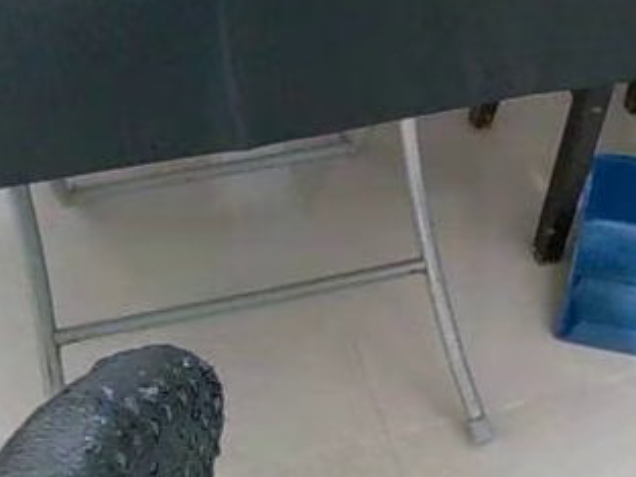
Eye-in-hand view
* **distance camera to the spot at pixel (145, 417):** 8.0 cm
* **distance camera to the spot at pixel (441, 293):** 98.0 cm
* **distance camera to the spot at pixel (122, 398):** 8.1 cm
* **distance camera to the spot at pixel (563, 321):** 100.8 cm
* **distance camera to the spot at pixel (364, 398):** 94.7 cm
